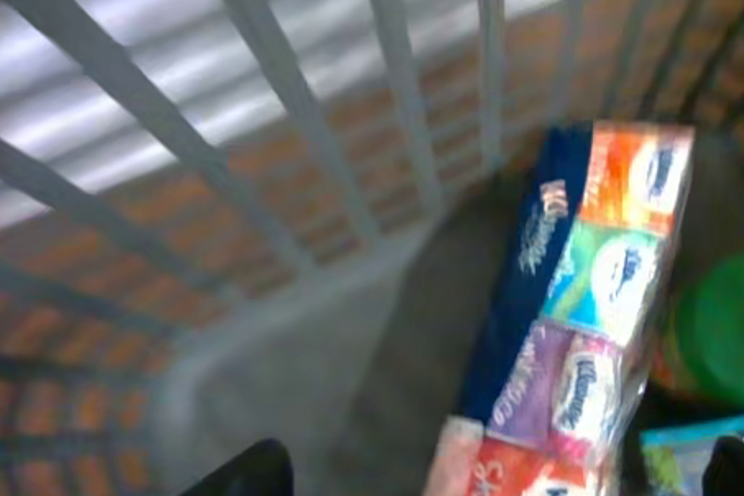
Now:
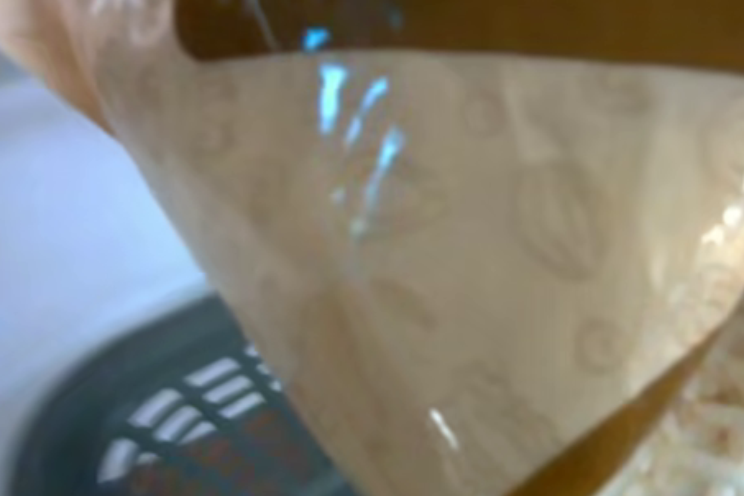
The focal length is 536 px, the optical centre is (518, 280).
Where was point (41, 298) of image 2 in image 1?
out of view
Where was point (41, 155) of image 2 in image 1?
out of view
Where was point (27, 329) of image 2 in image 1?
out of view
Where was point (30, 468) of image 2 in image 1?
out of view
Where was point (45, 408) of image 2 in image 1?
out of view
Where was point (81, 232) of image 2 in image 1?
out of view
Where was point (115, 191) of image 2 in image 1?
out of view
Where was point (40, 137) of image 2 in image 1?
out of view
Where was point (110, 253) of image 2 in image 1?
out of view
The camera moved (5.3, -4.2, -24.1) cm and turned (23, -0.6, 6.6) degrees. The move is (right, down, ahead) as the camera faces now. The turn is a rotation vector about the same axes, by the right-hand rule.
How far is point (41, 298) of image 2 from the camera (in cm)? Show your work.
Same point in image 1: out of view, so can't triangulate
Depth by eye ≈ 32.1 cm
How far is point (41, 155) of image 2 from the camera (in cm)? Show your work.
Same point in image 1: out of view, so can't triangulate
Depth by eye ≈ 30.3 cm
